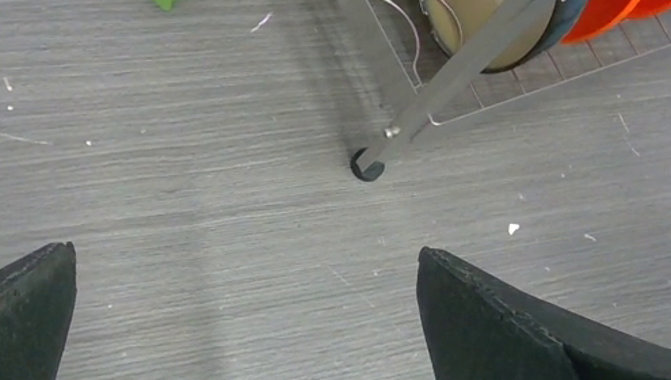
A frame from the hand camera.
<question>How far away does the point at (57,91) sit from the point where this was shot?
Options: 36.9 centimetres | 52.0 centimetres | 103.6 centimetres | 73.4 centimetres</question>
<answer>36.9 centimetres</answer>
<question>What's the depth to the point at (183,282)?
Options: 16.3 centimetres | 35.8 centimetres</question>
<answer>35.8 centimetres</answer>
<question>What's the additional depth of the point at (595,247) compared with the point at (441,375)?
Options: 68.0 centimetres | 33.4 centimetres</question>
<answer>33.4 centimetres</answer>
<question>Next, the distance between the point at (595,247) and the point at (513,314).
Options: 28.2 centimetres | 40.3 centimetres | 57.6 centimetres</question>
<answer>40.3 centimetres</answer>
<question>Depth to the point at (513,314), please.
Options: 35.5 centimetres | 66.6 centimetres | 18.9 centimetres | 10.1 centimetres</question>
<answer>10.1 centimetres</answer>
<question>Give the 3D distance separating the point at (441,375) and the point at (419,8).
Options: 80.0 centimetres | 40.0 centimetres | 159.6 centimetres | 20.1 centimetres</question>
<answer>40.0 centimetres</answer>
<question>how far away is the point at (183,282) from the point at (185,79)
Options: 24.7 centimetres | 42.4 centimetres | 72.9 centimetres | 14.4 centimetres</question>
<answer>14.4 centimetres</answer>
<question>Let me know the depth of the point at (185,79).
Options: 99.9 centimetres | 63.4 centimetres | 40.2 centimetres | 25.5 centimetres</question>
<answer>40.2 centimetres</answer>
